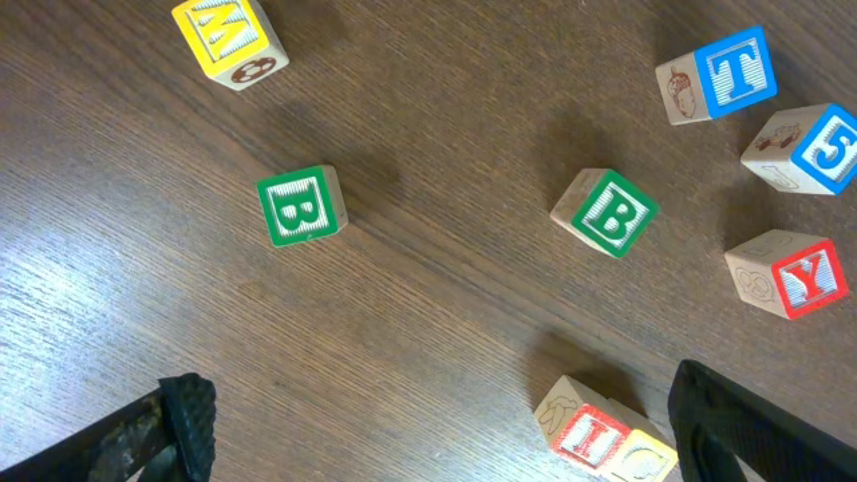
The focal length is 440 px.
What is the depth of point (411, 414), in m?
0.239
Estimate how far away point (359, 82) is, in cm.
20.9
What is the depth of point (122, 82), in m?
0.206
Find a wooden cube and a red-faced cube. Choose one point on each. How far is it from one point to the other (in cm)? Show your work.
Wooden cube: pixel (784, 265), depth ≈ 19.9 cm
Red-faced cube: pixel (584, 429), depth ≈ 21.0 cm
Difference in the image plane ≈ 12.0 cm
Depth difference = 21.0 - 19.9 = 1.1 cm
Total distance = √(difference in the image plane² + depth difference²) = √(12.0² + 1.1²) = 12.1 cm
